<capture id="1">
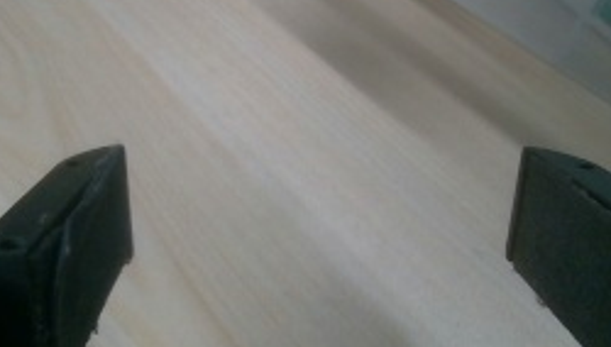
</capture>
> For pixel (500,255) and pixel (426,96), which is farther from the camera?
pixel (426,96)
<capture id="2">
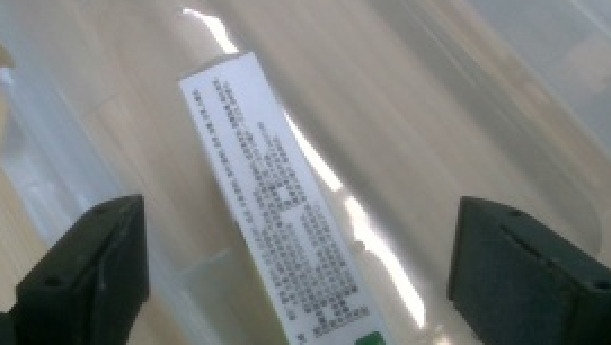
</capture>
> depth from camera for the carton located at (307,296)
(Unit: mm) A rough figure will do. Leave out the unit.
137
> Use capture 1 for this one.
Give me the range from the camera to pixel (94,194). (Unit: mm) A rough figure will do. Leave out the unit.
80
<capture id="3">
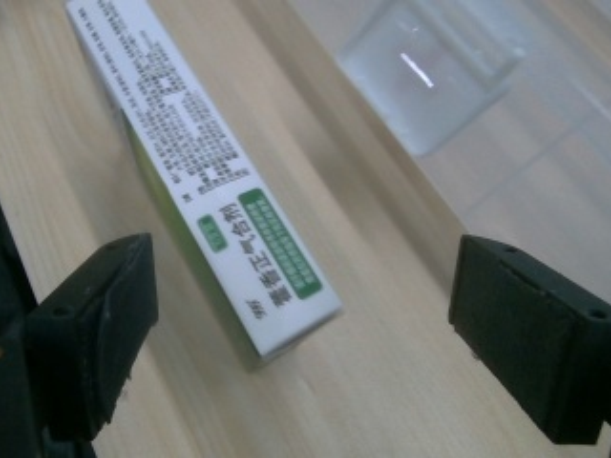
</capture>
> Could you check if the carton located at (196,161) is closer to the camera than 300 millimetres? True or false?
True.
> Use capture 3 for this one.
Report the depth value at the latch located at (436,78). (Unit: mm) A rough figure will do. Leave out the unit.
186
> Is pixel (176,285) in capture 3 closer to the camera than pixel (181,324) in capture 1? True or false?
False.
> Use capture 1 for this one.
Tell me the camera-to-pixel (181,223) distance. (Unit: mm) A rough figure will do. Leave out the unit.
165
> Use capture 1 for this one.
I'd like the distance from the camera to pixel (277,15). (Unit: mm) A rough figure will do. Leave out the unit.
203
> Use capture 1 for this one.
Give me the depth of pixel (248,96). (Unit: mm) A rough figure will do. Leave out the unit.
186
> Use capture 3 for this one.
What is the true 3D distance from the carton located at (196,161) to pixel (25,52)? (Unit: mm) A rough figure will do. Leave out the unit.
197
